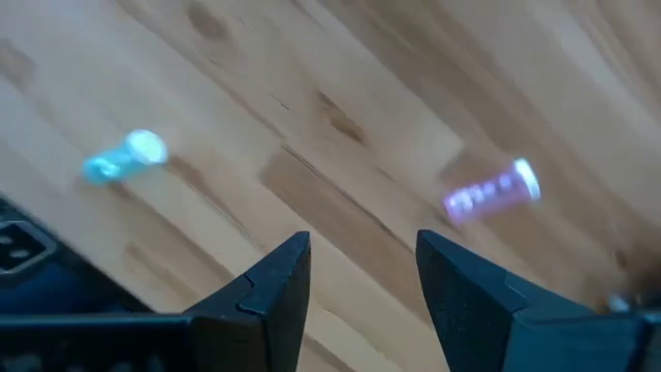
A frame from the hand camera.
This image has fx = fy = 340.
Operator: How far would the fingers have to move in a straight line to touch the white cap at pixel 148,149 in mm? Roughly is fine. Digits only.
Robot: 231
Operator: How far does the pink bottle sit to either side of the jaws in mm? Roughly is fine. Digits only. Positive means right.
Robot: 96
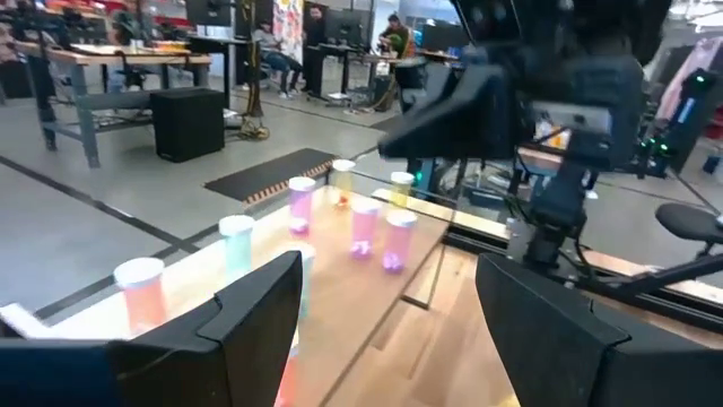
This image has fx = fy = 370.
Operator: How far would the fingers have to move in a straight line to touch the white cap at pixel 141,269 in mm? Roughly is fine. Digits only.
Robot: 201
